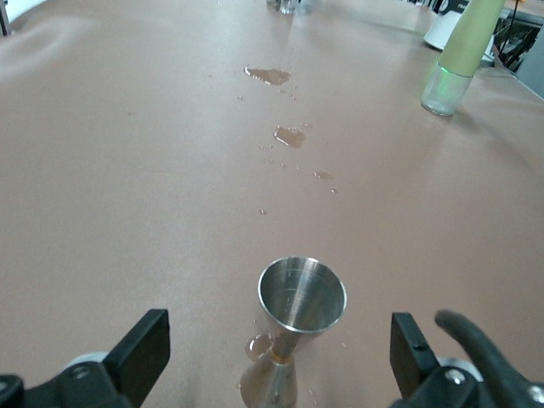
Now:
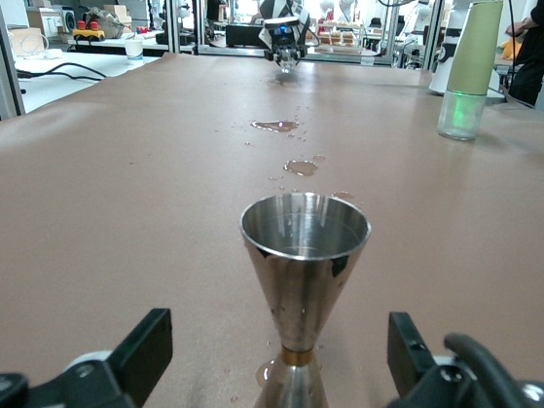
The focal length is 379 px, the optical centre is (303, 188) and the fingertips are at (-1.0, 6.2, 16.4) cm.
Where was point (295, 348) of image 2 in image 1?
[281, 355]
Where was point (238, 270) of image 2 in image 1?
[234, 251]
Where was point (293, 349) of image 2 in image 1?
[279, 355]
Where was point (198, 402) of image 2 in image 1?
[197, 369]
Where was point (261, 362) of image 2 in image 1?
[250, 338]
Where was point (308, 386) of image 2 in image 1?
[286, 374]
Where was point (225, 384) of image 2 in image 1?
[220, 354]
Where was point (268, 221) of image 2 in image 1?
[274, 276]
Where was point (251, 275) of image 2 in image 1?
[243, 256]
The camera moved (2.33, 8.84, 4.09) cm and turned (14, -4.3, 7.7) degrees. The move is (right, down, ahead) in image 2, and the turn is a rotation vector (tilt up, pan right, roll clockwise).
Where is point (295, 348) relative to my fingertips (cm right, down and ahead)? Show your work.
Same point in image 1: (281, 355)
Lens distortion: small
Corrected for the turn = (281, 355) rotated by (-14, 4.3, -7.7) degrees = (341, 481)
Disparity in y = 481 - 348 = 133 px
Pixels from centre = 481 - 188 = 293 px
Depth = (focal length × move down - pixels from centre × move ahead) / disparity = (379 × 8.84 - 293 × 4.09) / 133 = (3350.36 - 1198.37) / 133 = 2151.99 / 133 = 16.2 cm
Right of the camera = (x - centre x) × depth / focal length = (295 - 303) × 16.2 / 379 = -0.3 cm
Down from the camera = (y - centre y) × depth / focal length = (348 - 188) × 16.2 / 379 = 6.8 cm
Offset = (right, down, depth) - fingertips = (-0.3, 6.8, 16.2) - (-1.0, 6.2, 16.4) = (0.7, 0.6, -0.2) cm
Would the fingertips close on that exact spot? yes
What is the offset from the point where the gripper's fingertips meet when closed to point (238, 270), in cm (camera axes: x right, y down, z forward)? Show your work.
Same point in image 1: (234, 251)
Lens distortion: small
Corrected for the turn = (234, 251) rotated by (-14, 4.3, -7.7) degrees = (275, 358)
Disparity in y = 358 - 270 = 88 px
Pixels from centre = 358 - 188 = 170 px
Depth = (focal length × move down - pixels from centre × move ahead) / disparity = (379 × 8.84 - 170 × 4.09) / 88 = (3350.36 - 695.3) / 88 = 2655.06 / 88 = 30.2 cm
Right of the camera = (x - centre x) × depth / focal length = (238 - 303) × 30.2 / 379 = -5.2 cm
Down from the camera = (y - centre y) × depth / focal length = (270 - 188) × 30.2 / 379 = 6.5 cm
Offset = (right, down, depth) - fingertips = (-5.2, 6.5, 30.2) - (-1.0, 6.2, 16.4) = (-4.2, 0.3, 13.8) cm
Would the fingertips close on that exact spot? no
